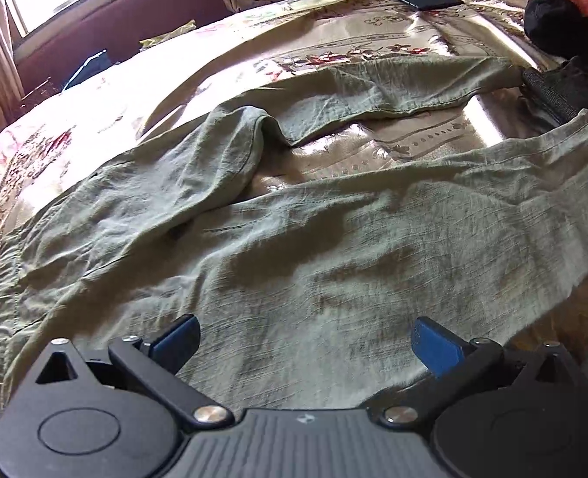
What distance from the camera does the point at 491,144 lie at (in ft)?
0.892

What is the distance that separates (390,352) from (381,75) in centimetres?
34.7

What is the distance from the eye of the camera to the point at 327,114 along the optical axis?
13.24 inches

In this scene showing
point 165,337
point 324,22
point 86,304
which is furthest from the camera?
point 324,22

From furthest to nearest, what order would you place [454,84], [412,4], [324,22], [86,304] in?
1. [412,4]
2. [324,22]
3. [454,84]
4. [86,304]

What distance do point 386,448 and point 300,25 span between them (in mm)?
743

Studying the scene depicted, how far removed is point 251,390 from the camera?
7.12 inches

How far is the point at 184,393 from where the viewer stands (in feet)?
0.220

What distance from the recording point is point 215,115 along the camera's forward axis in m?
0.349

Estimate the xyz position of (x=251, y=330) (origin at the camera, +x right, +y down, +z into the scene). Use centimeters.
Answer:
(-2.8, 6.0, 20.5)

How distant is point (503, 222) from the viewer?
0.212 m

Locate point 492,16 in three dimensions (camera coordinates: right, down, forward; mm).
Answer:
(459, -523, 516)

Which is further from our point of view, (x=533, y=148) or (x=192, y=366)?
(x=533, y=148)

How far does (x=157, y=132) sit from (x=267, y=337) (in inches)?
14.47

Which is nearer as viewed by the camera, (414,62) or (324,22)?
(414,62)

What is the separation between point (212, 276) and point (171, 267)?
48mm

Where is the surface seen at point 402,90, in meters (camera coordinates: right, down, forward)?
(0.135, -0.187, 0.360)

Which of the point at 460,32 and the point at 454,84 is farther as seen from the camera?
the point at 460,32

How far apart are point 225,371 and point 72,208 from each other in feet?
0.922

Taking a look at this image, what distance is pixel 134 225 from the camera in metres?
0.297

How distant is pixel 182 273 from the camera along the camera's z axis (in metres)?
0.248

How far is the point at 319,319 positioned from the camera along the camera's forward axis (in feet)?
0.664

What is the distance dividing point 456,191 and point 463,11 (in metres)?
0.710
